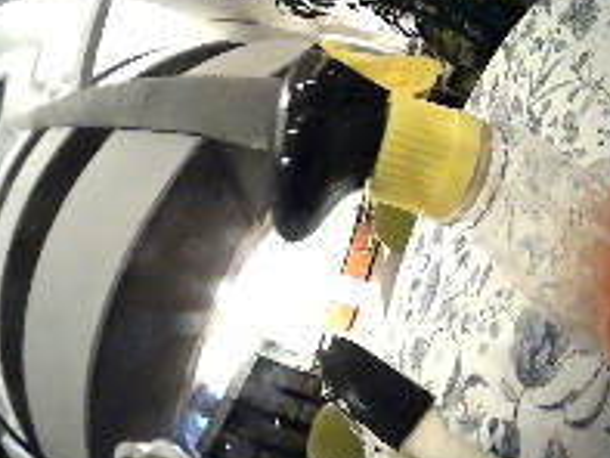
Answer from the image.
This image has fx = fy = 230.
- Quick one: the point at (428, 298) or the point at (165, 314), which is farther out from the camera?
A) the point at (428, 298)
B) the point at (165, 314)
- B
- Range to the point at (128, 205)?
A) 5.6 feet
B) 11.2 feet
- A
- Judge whether the point at (168, 128) lies more than 10 feet away from the camera.
A) No
B) Yes
- A
- How far is the point at (243, 224) from me, looking through this camera?
A) 10.7 feet
B) 19.6 feet
- A
